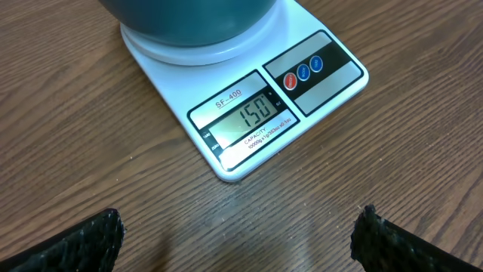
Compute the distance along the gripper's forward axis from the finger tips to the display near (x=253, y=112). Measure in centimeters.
Roughly 10.3 cm

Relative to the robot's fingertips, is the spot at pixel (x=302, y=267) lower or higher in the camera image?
Lower

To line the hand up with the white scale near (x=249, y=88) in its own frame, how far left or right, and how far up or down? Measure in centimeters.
Right: 0.6 cm / up: 2.2 cm

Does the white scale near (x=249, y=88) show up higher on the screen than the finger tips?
Yes

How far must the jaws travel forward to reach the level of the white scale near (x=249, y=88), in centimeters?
Roughly 11.8 cm

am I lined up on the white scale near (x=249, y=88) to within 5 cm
Yes

